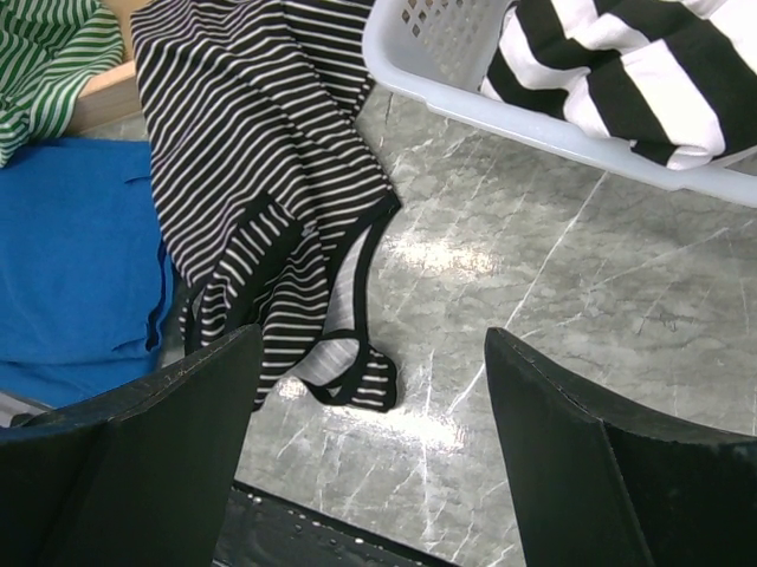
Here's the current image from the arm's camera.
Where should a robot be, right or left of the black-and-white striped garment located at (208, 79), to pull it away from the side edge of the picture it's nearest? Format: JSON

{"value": "right"}

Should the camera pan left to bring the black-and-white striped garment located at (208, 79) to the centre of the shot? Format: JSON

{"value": "yes"}

